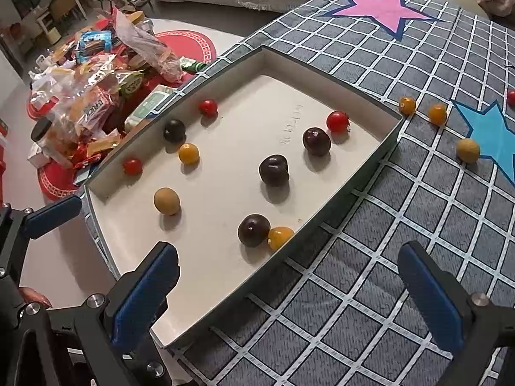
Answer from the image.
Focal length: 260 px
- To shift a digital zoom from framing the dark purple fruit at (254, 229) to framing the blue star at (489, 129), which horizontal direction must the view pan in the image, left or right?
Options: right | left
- right
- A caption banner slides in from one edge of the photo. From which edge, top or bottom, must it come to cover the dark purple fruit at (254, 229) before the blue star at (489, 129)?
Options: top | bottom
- bottom
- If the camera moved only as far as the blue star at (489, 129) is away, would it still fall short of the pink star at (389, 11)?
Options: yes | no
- yes
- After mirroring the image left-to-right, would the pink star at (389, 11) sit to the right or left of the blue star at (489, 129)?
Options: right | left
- right
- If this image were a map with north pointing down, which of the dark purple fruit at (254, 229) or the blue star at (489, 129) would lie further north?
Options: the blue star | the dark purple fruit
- the dark purple fruit
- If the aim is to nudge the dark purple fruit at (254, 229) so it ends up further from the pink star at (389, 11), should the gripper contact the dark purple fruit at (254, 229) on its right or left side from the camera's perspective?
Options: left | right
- right
